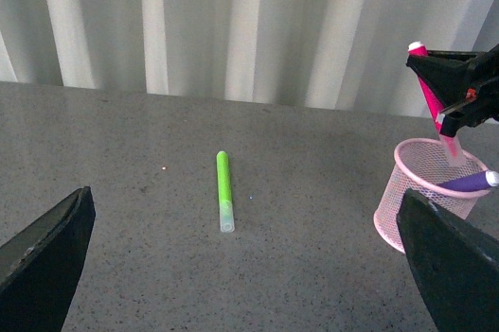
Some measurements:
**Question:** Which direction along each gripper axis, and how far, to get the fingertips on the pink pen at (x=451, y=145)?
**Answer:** 23.5 centimetres right / 13.6 centimetres down / 23.7 centimetres forward.

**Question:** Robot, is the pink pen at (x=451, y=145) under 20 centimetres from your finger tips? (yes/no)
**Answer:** No.

